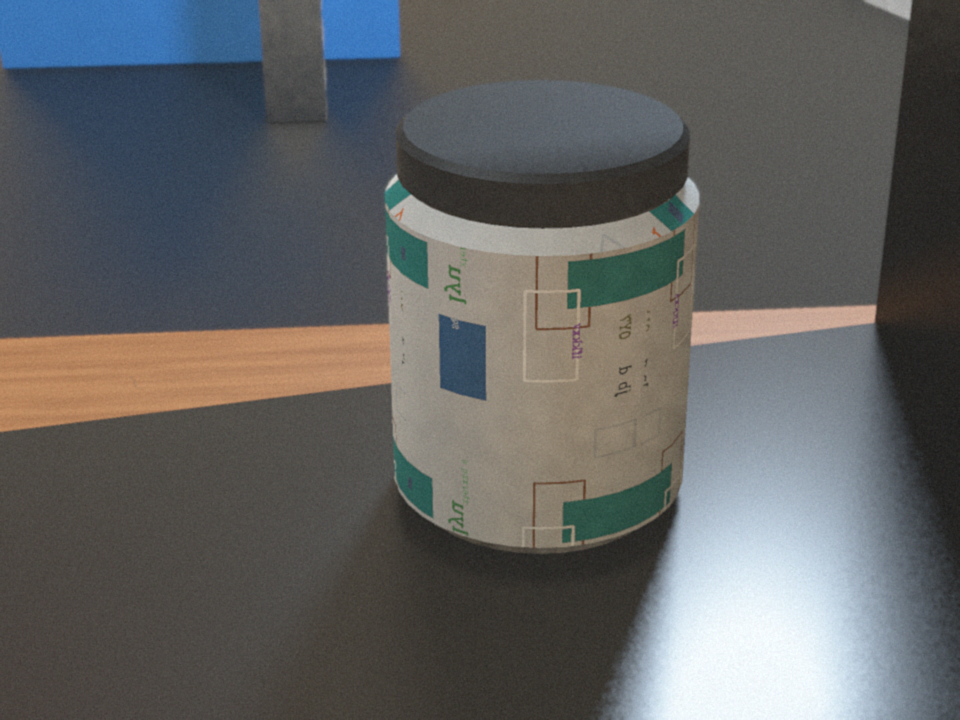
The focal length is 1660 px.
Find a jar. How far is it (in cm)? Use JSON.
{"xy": [540, 311], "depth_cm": 42.4}
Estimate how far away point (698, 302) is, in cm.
241.0
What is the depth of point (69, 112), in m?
3.180
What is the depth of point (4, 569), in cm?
46.0
